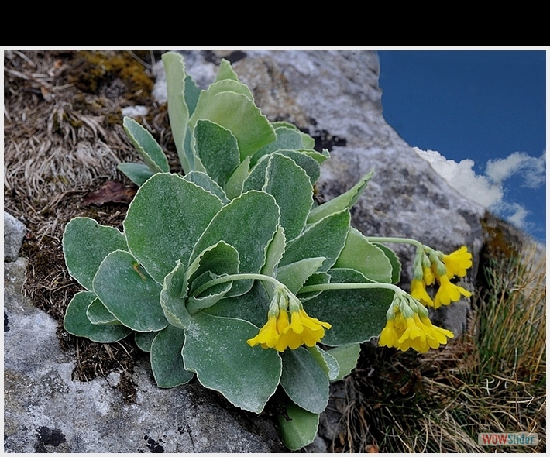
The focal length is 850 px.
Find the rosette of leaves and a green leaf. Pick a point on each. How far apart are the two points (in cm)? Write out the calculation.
Rosette of leaves: at (224, 242), depth ≈ 46.4 cm
Green leaf: at (177, 104), depth ≈ 57.1 cm
Gap in the image plane ≈ 9.8 cm
Depth gap = 57.1 - 46.4 = 10.7 cm
Straight-line distance = √(gap in the image plane² + depth gap²) = √(9.8² + 10.7²) = 14.5 cm
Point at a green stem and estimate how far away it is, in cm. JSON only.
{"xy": [350, 286], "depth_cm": 46.7}
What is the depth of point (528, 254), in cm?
61.1
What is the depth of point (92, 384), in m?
0.48
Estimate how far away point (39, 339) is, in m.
0.49
